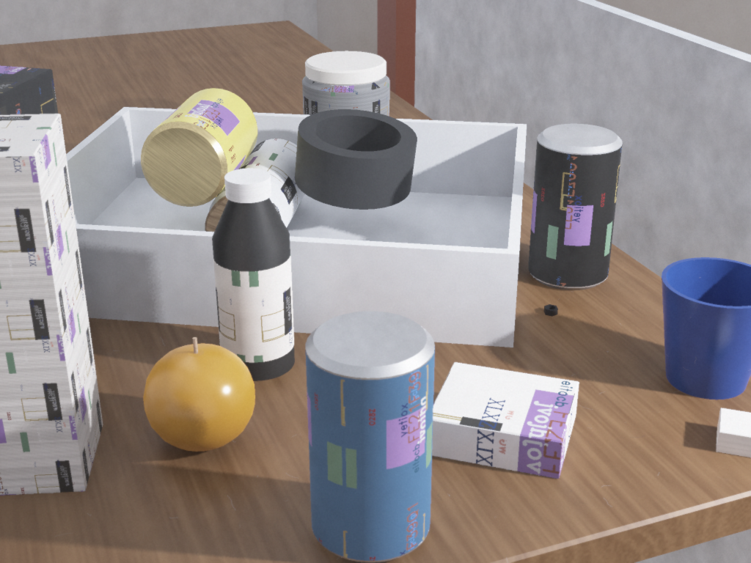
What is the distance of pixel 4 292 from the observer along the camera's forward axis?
1.845ft

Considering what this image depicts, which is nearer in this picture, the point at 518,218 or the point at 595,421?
the point at 595,421

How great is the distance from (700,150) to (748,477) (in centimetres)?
61.9

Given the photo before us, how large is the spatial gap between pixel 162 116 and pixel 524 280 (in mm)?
411

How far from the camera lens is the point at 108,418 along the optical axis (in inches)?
27.28

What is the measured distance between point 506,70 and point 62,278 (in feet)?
3.603

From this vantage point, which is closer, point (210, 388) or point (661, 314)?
point (210, 388)

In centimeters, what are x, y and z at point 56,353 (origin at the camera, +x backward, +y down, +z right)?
(-58.1, 4.0, -17.5)

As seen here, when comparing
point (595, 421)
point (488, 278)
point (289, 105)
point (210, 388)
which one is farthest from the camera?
point (289, 105)

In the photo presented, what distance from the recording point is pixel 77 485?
24.42 inches

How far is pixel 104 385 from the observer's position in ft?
2.393

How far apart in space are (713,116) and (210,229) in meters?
0.585

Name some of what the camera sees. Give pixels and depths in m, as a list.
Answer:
- box (504, 419): 0.642 m
- nut (551, 310): 0.817 m

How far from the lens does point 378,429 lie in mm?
525

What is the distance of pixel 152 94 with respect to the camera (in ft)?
4.478

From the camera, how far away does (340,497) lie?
21.57 inches

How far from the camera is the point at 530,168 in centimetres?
155.0

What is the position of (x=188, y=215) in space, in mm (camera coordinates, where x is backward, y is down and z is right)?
(-994, -62, -176)
